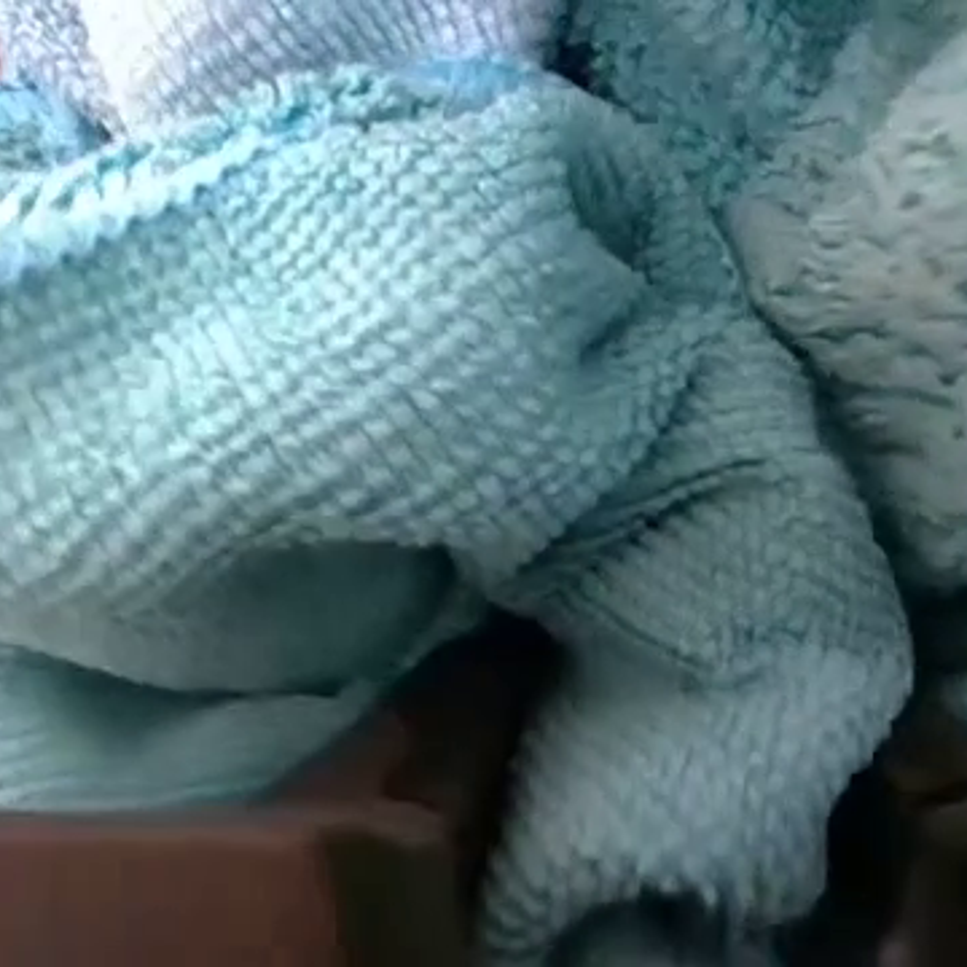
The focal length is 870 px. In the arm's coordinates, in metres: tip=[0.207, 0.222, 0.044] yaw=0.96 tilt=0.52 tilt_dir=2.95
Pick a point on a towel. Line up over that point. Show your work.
Towel: pixel (251, 380)
Going straight down, the gripper lands at: (616, 643)
Gap right in the picture ≈ -0.020 m
Gap up in the picture ≈ 0.023 m
Picture right, in the arm's axes = (cos(yaw), sin(yaw)) = (cos(0.96), sin(0.96)) = (0.574, 0.819)
Picture up, in the arm's axes = (-sin(yaw), cos(yaw)) = (-0.819, 0.574)
Move = gap right × picture right + gap up × picture up = -0.020 × (0.574, 0.819) + 0.023 × (-0.819, 0.574) = (-0.030, -0.003) m
New position = tip + move = (0.207, 0.222) + (-0.030, -0.003) = (0.177, 0.219) m
Length of the move = √((-0.030)² + (-0.003)²) = 0.030 m
Lined up before the move (within 0.02 m)? 0.030 ≥ 0.02, so no
